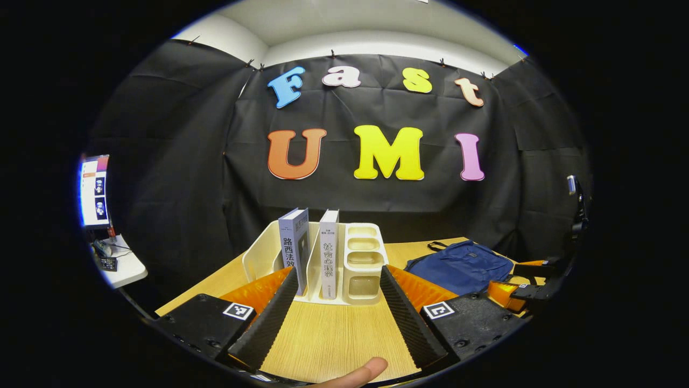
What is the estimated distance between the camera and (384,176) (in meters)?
0.748

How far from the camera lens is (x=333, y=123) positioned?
74.6 cm

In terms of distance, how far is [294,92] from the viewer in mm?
742

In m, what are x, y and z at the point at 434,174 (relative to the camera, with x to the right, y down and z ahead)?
(0.439, -0.120, 0.734)

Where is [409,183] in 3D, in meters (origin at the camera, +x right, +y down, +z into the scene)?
(0.306, -0.067, 0.745)

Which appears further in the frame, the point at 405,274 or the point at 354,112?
the point at 354,112

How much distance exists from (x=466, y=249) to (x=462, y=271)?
0.445 feet

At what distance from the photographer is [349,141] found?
0.747 m

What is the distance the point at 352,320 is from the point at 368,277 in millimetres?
122

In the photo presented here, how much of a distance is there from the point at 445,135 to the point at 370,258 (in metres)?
0.778

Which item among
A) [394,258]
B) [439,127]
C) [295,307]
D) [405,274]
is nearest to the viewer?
[405,274]

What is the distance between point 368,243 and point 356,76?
0.952 metres

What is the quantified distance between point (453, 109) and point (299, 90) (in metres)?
0.848

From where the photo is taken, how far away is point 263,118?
74.5 cm

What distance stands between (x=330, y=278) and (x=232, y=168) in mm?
767

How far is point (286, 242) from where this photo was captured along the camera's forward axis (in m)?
0.292

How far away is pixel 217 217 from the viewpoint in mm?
689

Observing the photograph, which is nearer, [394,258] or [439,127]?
[394,258]

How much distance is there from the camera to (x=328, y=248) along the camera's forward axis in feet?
1.019

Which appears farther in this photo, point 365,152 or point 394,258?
point 365,152

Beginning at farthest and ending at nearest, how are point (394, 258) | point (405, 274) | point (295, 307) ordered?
point (394, 258)
point (295, 307)
point (405, 274)

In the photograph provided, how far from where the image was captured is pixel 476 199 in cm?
70.1

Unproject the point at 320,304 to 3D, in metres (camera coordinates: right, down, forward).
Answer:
(-0.053, 0.288, 0.325)
